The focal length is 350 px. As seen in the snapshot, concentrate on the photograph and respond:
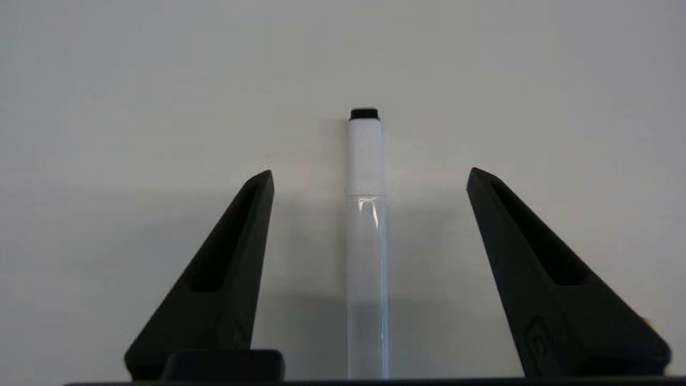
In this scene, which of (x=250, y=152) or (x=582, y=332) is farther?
(x=250, y=152)

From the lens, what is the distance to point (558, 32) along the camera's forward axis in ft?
0.528

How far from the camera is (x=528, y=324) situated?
3.20 inches

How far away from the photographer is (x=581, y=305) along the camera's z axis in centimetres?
7.0

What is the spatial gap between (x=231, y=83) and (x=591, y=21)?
172 millimetres

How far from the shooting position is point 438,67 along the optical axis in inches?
6.33

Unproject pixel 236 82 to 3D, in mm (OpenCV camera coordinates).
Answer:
(-53, -55, 163)

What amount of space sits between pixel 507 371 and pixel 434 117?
0.115 m

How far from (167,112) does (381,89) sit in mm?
101

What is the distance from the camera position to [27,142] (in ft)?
0.534

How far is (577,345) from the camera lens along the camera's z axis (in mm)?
64

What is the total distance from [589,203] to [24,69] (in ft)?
0.894

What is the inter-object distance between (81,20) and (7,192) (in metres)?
0.090

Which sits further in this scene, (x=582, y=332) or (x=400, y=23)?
(x=400, y=23)

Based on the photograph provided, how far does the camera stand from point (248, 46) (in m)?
0.165

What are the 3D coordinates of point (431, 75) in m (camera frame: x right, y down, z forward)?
(0.039, -0.057, 0.160)

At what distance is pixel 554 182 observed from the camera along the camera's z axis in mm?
153

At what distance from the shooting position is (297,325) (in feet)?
0.490

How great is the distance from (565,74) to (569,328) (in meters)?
0.136

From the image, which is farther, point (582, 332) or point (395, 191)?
point (395, 191)

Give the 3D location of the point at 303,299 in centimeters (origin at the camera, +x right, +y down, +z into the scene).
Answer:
(-1.9, 4.5, 15.1)
